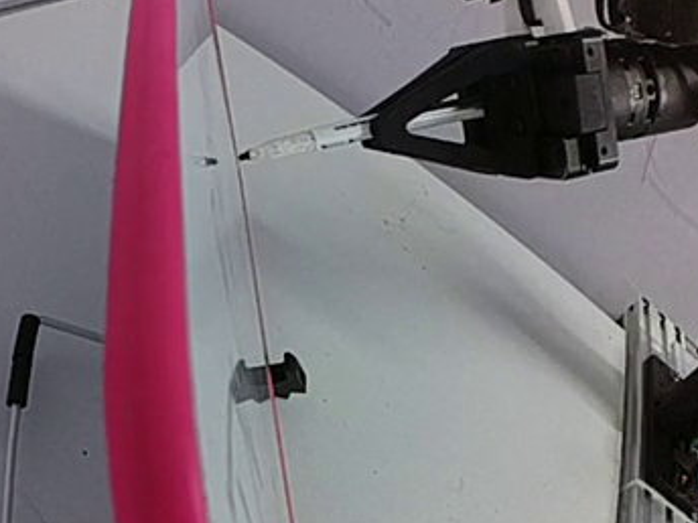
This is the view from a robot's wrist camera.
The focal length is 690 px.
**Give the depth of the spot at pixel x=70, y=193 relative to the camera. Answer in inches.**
Looks like 17.8 in.

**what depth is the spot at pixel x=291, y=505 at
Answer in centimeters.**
Around 36.4 cm.

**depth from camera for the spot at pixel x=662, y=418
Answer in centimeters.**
61.3 cm from the camera.

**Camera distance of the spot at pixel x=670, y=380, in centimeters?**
67.8 cm from the camera.

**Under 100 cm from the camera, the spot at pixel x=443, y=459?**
yes

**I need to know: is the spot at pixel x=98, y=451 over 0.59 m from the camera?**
no

